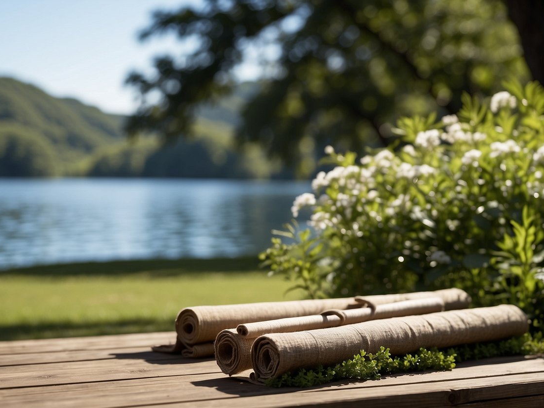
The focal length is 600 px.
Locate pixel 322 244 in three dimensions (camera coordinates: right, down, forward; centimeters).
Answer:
(38, 31, 461)

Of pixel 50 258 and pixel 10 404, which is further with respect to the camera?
pixel 50 258

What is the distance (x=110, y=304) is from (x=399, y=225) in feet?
22.0

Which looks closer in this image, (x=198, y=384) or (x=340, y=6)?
(x=198, y=384)

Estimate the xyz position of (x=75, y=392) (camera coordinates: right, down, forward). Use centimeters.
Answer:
(-78, 74, 235)

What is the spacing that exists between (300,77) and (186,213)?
37.3 meters

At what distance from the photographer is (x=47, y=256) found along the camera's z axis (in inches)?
942

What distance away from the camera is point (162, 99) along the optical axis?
1780 centimetres

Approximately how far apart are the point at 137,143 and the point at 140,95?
1951mm

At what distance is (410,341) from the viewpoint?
2.91 metres

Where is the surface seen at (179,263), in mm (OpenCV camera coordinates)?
(-2559, 1645, 16513)

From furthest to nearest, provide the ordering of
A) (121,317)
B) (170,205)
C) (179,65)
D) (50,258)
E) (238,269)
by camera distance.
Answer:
(170,205), (50,258), (179,65), (238,269), (121,317)

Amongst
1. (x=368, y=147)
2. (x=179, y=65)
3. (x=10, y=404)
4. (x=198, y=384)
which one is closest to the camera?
(x=10, y=404)

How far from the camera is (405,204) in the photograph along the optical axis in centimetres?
458

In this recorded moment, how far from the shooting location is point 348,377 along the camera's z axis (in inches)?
103

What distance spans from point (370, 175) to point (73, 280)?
10.3 meters

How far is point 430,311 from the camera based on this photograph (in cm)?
338

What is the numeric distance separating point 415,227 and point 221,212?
2079 inches

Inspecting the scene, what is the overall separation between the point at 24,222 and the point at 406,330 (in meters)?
43.5

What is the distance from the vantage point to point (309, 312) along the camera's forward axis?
3288mm

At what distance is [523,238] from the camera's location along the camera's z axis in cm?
381

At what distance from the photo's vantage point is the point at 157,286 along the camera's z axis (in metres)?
12.3

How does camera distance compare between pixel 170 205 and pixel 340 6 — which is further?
pixel 170 205
